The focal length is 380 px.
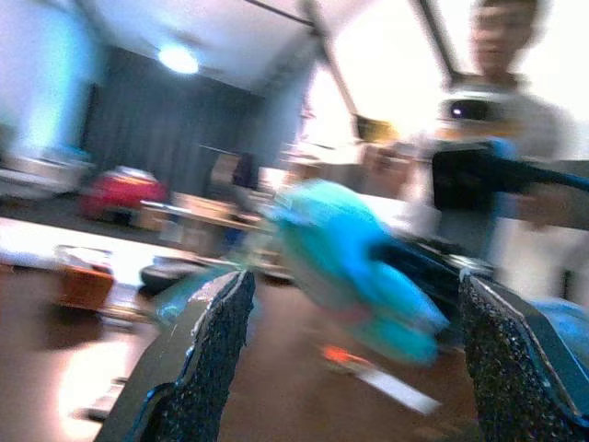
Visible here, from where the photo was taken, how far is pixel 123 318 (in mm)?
487

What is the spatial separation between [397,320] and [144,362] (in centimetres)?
10.2

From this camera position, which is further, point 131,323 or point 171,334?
point 131,323

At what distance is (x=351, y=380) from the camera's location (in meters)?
0.46

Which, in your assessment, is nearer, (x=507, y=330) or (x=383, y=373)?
(x=507, y=330)

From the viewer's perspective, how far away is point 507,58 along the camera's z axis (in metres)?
0.91

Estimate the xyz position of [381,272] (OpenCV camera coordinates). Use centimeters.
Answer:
(3.3, 2.1, 15.2)

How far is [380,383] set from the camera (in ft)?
1.54

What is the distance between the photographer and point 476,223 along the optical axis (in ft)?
0.76

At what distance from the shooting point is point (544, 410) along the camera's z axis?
2.65 inches

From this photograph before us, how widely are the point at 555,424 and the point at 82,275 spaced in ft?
1.62

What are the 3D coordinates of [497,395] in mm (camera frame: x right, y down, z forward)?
(43, 38, 82)

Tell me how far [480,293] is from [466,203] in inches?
6.22

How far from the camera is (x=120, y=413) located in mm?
62

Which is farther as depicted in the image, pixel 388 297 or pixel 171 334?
pixel 388 297

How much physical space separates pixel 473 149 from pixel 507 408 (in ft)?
0.60

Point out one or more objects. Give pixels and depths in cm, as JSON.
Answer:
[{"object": "person", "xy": [502, 55], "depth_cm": 90.9}]

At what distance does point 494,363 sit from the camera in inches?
3.31
